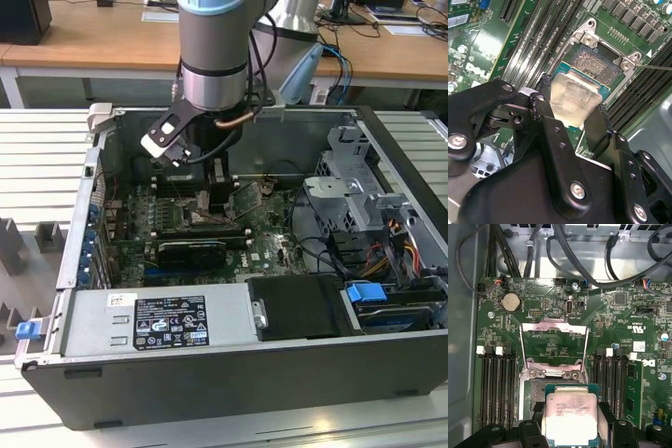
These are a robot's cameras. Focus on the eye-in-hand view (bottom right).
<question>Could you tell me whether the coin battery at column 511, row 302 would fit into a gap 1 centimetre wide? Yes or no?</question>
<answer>no</answer>
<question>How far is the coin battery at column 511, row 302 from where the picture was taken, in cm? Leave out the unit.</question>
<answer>20.5</answer>
